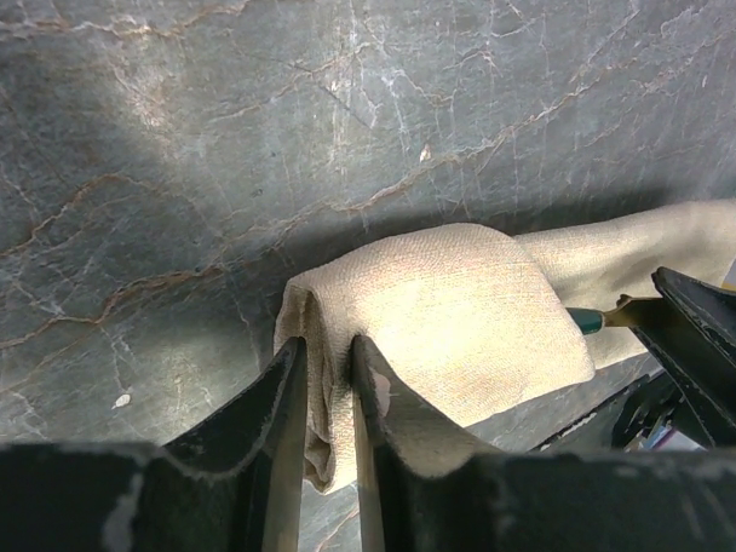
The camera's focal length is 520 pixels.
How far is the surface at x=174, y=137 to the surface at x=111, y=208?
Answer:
0.020 metres
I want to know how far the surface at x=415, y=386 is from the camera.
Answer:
0.169 metres
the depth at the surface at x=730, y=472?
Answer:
0.034 metres
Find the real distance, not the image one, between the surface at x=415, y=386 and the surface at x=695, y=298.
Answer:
0.140 metres
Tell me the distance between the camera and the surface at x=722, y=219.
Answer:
0.270 metres
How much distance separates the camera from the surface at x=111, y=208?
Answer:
0.104 metres
